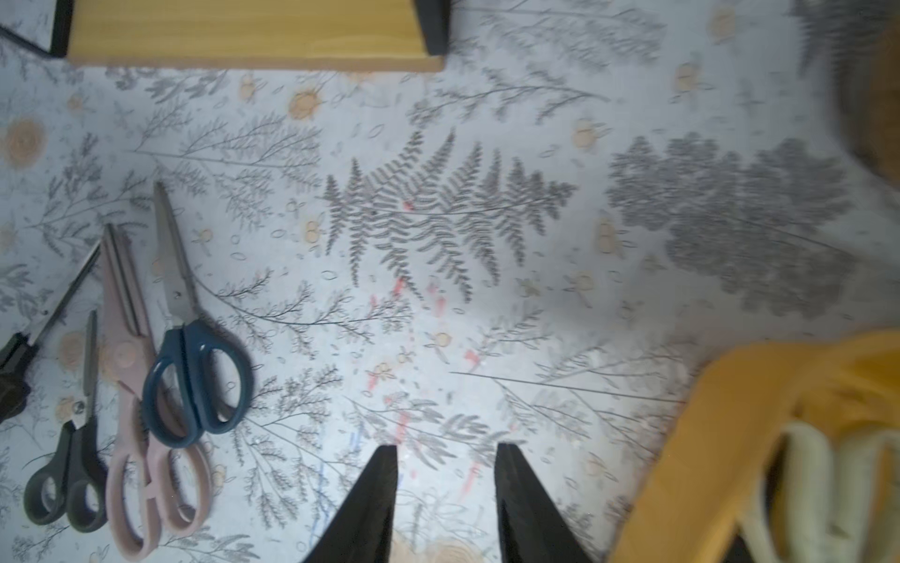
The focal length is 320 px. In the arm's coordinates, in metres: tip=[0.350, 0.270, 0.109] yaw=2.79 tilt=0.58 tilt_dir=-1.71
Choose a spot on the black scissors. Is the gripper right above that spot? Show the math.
Black scissors: pixel (76, 472)
Spot straight below the gripper: (469, 390)
Offset right in the image ≈ -0.266 m
Offset up in the image ≈ -0.058 m
Image right, in the arm's axes = (cos(yaw), sin(yaw)) = (cos(2.79), sin(2.79)) = (-0.939, 0.344)
Image up, in the arm's axes = (-sin(yaw), cos(yaw)) = (-0.344, -0.939)
Move = offset right * image right + offset up * image up = -0.266 * (-0.939, 0.344) + (-0.058) * (-0.344, -0.939) = (0.270, -0.037) m
Goal = tip + move = (0.350, 0.270) + (0.270, -0.037) = (0.620, 0.233) m
Length of the move = sqrt(0.270^2 + (-0.037)^2) = 0.273 m
Lined up (within 0.02 m)? 0.273 >= 0.02, so no
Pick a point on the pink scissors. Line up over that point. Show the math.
Pink scissors: pixel (126, 327)
Spot straight below the gripper: (469, 390)
Offset right in the image ≈ -0.234 m
Offset up in the image ≈ 0.033 m
Image right, in the arm's axes = (cos(yaw), sin(yaw)) = (cos(2.79), sin(2.79)) = (-0.939, 0.344)
Image up, in the arm's axes = (-sin(yaw), cos(yaw)) = (-0.344, -0.939)
Move = offset right * image right + offset up * image up = -0.234 * (-0.939, 0.344) + 0.033 * (-0.344, -0.939) = (0.208, -0.111) m
Goal = tip + move = (0.350, 0.270) + (0.208, -0.111) = (0.558, 0.159) m
Length of the move = sqrt(0.208^2 + (-0.111)^2) = 0.236 m
Lined up before moving (within 0.02 m)? 0.236 >= 0.02, so no
